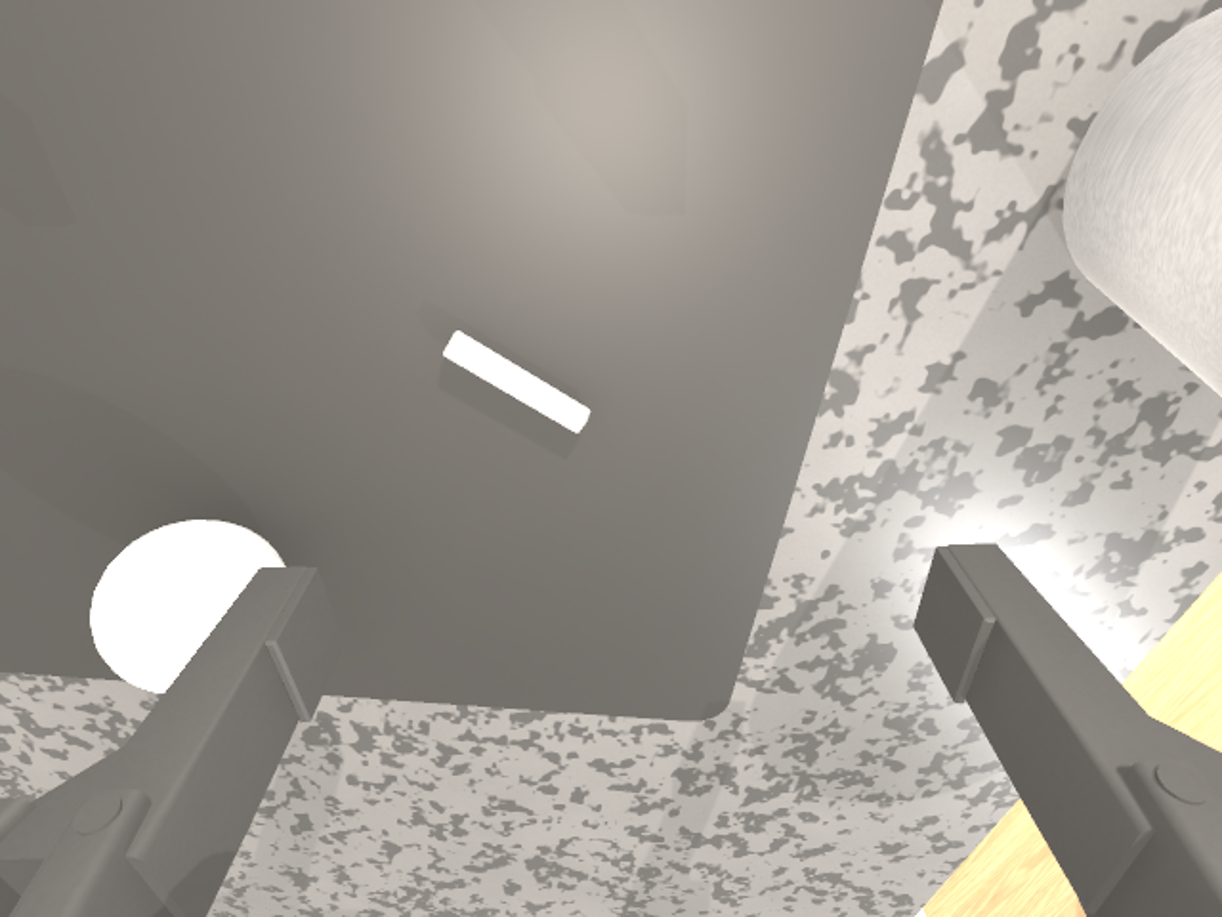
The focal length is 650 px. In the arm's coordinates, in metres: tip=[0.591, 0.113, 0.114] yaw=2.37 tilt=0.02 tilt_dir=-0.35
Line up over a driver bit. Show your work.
Driver bit: pixel (516, 381)
Going straight down, the gripper lands at: (623, 441)
Error right in the picture: about -0.024 m
Error up in the picture: about 0.020 m
Picture right, in the arm's axes = (cos(yaw), sin(yaw)) = (cos(2.37), sin(2.37)) = (-0.717, 0.697)
Picture up, in the arm's axes = (-sin(yaw), cos(yaw)) = (-0.697, -0.717)
Move = error right * picture right + error up * picture up = -0.024 * (-0.717, 0.697) + 0.020 * (-0.697, -0.717) = (0.003, -0.031) m
Goal = tip + move = (0.591, 0.113) + (0.003, -0.031) = (0.594, 0.082) m
Length of the move = sqrt(0.003^2 + (-0.031)^2) = 0.031 m
Already lined up (within 0.02 m)? 0.031 >= 0.02, so no
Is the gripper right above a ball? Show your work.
Ball: pixel (172, 597)
Going straight down, the gripper lands at: (623, 441)
Error right in the picture: about -0.101 m
Error up in the picture: about -0.016 m
Picture right, in the arm's axes = (cos(yaw), sin(yaw)) = (cos(2.37), sin(2.37)) = (-0.717, 0.697)
Picture up, in the arm's axes = (-sin(yaw), cos(yaw)) = (-0.697, -0.717)
Move = error right * picture right + error up * picture up = -0.101 * (-0.717, 0.697) + (-0.016) * (-0.697, -0.717) = (0.084, -0.059) m
Goal = tip + move = (0.591, 0.113) + (0.084, -0.059) = (0.675, 0.054) m
Length of the move = sqrt(0.084^2 + (-0.059)^2) = 0.103 m
Lined up (within 0.02 m)? 0.103 >= 0.02, so no
